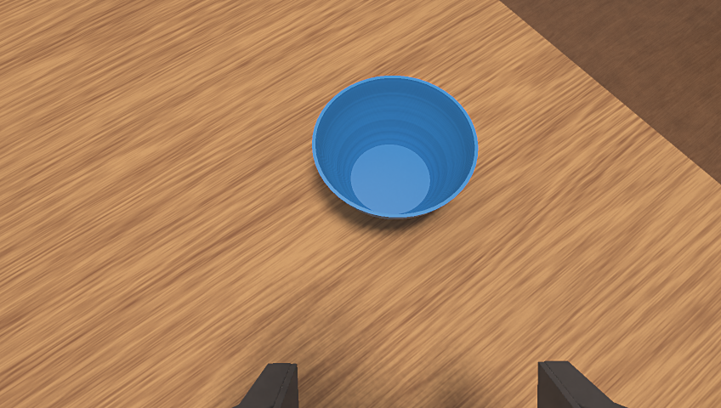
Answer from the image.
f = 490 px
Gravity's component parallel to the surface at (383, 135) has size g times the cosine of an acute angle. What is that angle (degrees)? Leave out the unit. 27
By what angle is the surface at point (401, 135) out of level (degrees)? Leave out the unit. 63
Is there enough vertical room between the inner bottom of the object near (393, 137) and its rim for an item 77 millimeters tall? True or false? False.
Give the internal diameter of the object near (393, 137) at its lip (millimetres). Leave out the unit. 86
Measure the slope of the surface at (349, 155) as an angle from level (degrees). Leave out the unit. 63
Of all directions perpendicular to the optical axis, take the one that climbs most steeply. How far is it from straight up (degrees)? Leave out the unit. 65
